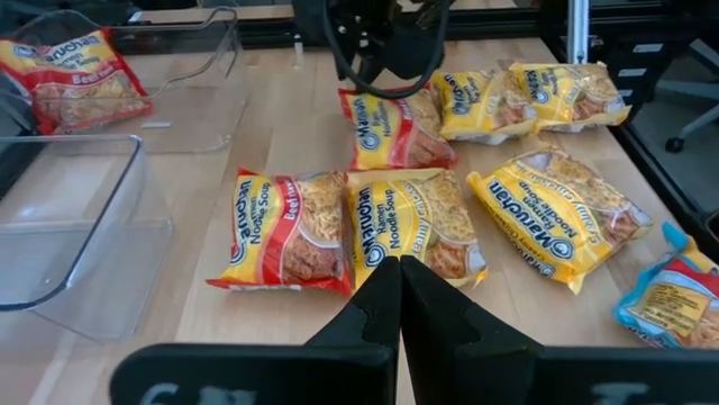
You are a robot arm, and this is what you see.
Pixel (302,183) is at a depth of 34 cm.
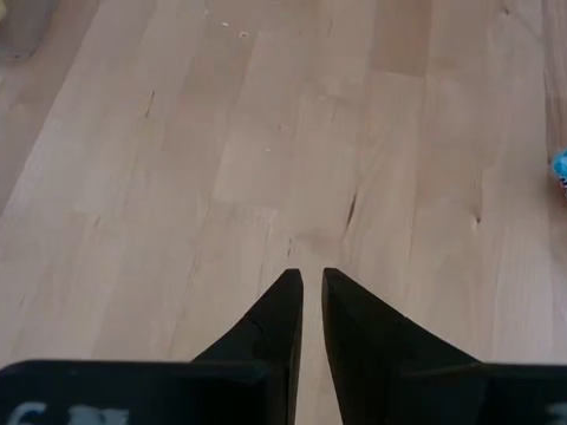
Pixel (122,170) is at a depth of 27 cm.
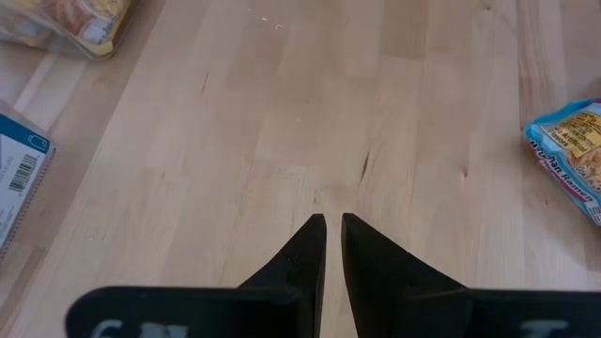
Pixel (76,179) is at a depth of 26 cm.
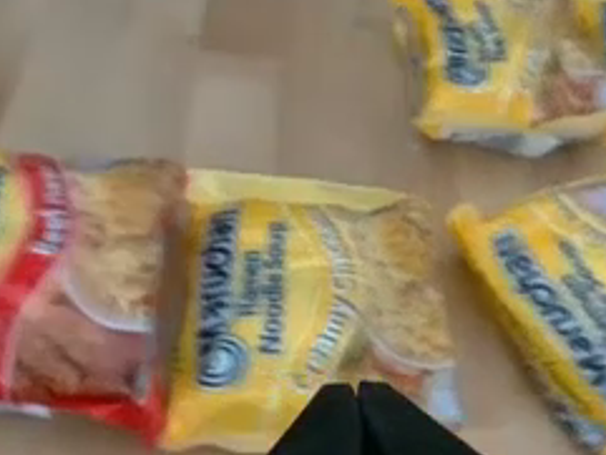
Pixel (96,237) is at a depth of 31 cm.
